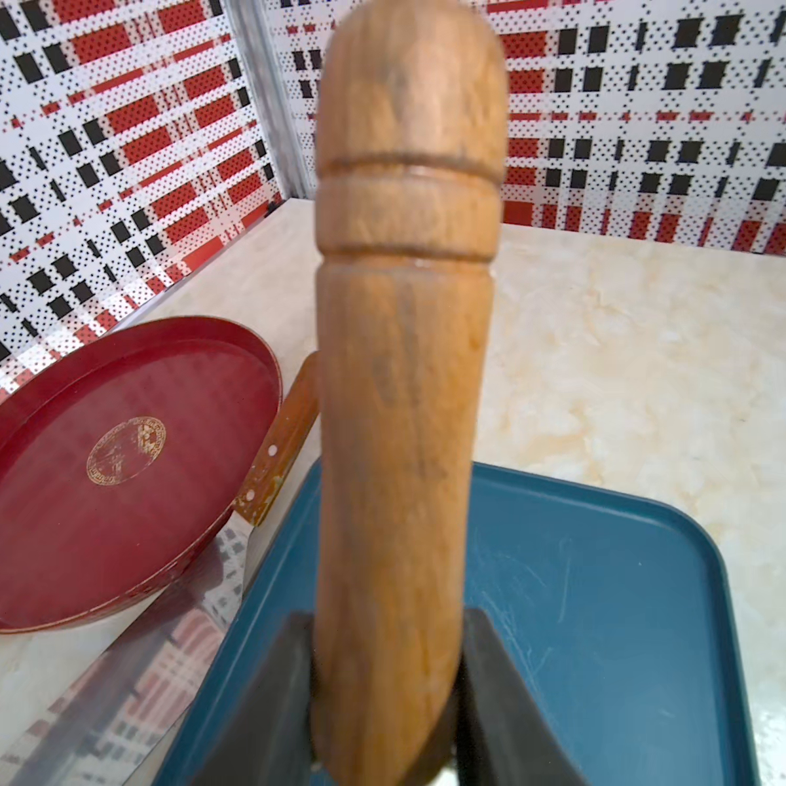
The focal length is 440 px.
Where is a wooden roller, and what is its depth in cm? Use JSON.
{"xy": [402, 340], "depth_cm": 6.2}
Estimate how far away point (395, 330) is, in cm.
6.2
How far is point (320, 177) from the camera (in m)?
0.07
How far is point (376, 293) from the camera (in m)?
0.06
